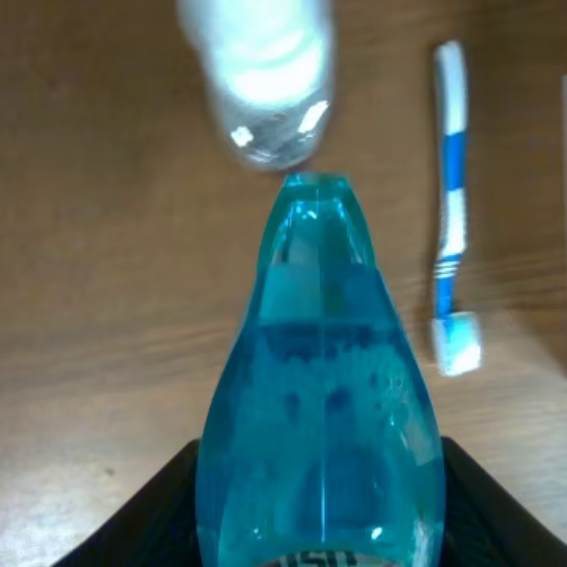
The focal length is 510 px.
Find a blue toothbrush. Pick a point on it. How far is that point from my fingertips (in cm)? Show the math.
Where the fingertips would meet: pixel (320, 464), depth: about 9.5 cm
Blue toothbrush: pixel (455, 325), depth: about 30.8 cm
Ahead = object depth - fingertip depth = 30.8 - 9.5 = 21.3 cm
Right of the fingertips: about 7.9 cm
Down from the fingertips: about -0.9 cm
Total distance = sqrt(ahead^2 + right^2 + down^2) = sqrt(21.3^2 + 7.9^2 + (-0.9)^2) = 22.7 cm
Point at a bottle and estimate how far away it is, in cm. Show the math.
Position in the image: (263, 40)
Edges: (207, 85), (333, 85)
Apparent span = 333 - 207 = 126 px
Real span: about 7.2 cm
Distance from the camera = focal length * real span / apparent span = 510 * 7.2 / 126 = 29.1 cm
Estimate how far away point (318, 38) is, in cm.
28.6
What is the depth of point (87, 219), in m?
0.30
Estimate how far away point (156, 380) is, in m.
0.32
